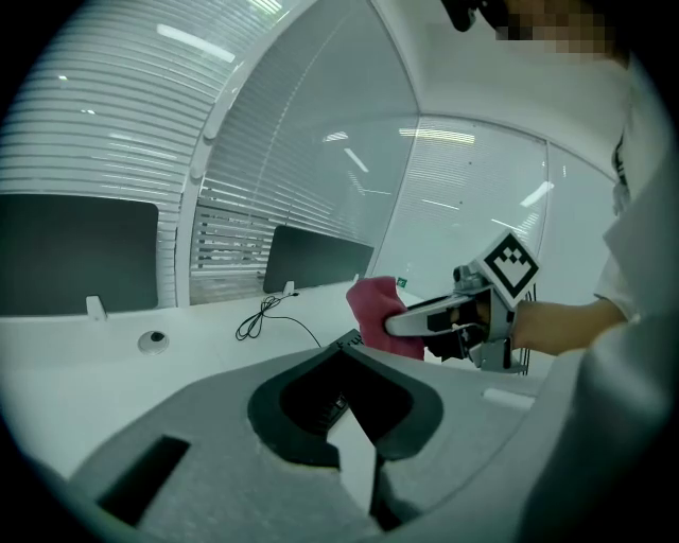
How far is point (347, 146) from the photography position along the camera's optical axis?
61.1 centimetres

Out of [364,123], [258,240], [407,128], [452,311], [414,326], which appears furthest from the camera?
[407,128]

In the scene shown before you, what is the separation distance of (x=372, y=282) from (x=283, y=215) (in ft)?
1.405

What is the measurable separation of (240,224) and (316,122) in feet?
1.464

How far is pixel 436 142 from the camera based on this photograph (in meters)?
1.018

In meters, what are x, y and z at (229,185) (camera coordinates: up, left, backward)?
(0.219, 0.285, -0.343)

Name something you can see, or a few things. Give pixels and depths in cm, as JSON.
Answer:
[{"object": "cloth", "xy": [373, 313], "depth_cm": 20.0}]

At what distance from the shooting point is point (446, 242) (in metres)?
1.054

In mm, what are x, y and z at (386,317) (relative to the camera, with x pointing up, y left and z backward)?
(-63, -61, -197)

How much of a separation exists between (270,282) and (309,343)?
249 millimetres

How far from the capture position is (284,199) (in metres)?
0.494

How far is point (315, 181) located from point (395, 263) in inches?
36.43

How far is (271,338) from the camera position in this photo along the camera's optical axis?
13.94 inches

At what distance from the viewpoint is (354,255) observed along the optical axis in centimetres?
92.6

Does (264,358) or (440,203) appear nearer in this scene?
(264,358)

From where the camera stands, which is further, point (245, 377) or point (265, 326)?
point (265, 326)

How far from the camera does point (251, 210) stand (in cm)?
42.0

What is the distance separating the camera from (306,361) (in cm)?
8.3
